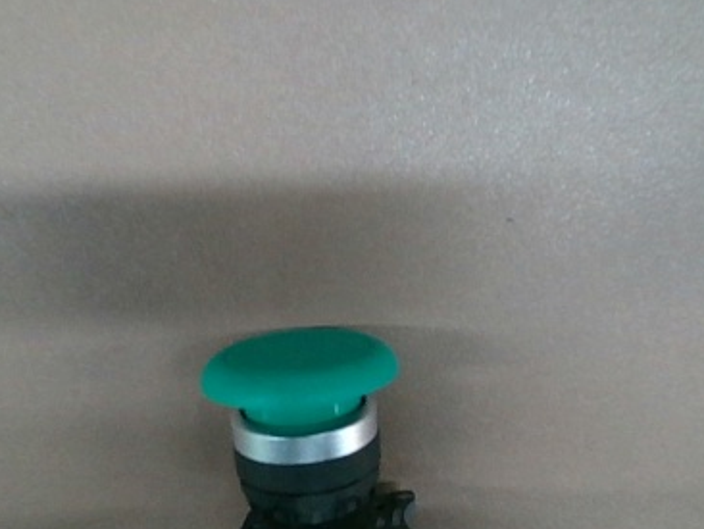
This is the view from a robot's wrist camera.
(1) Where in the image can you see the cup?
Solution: No cup in view
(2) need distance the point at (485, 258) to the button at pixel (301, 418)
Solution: 5.1 cm
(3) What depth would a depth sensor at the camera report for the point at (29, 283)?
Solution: 15.9 cm
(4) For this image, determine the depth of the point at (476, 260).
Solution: 15.5 cm
